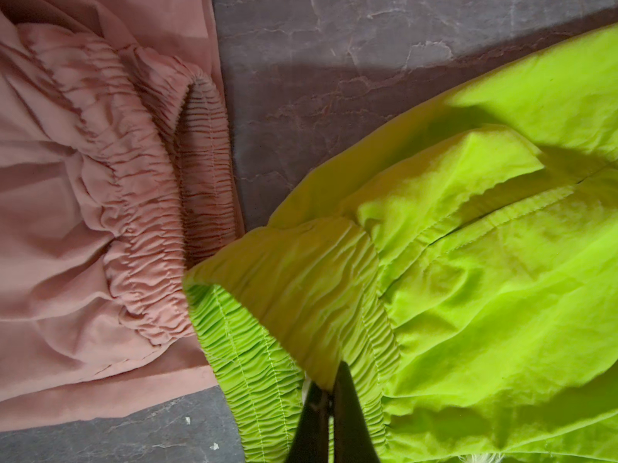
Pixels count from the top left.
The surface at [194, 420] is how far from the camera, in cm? The surface at [194, 420] is at a depth of 20.5 centimeters.
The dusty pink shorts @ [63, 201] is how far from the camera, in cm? The dusty pink shorts @ [63, 201] is at a depth of 14.0 centimeters.
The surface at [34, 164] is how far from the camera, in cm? The surface at [34, 164] is at a depth of 13.1 centimeters.
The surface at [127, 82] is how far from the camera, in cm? The surface at [127, 82] is at a depth of 12.9 centimeters.
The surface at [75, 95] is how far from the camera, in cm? The surface at [75, 95] is at a depth of 12.0 centimeters.
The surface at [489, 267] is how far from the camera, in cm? The surface at [489, 267] is at a depth of 15.0 centimeters.
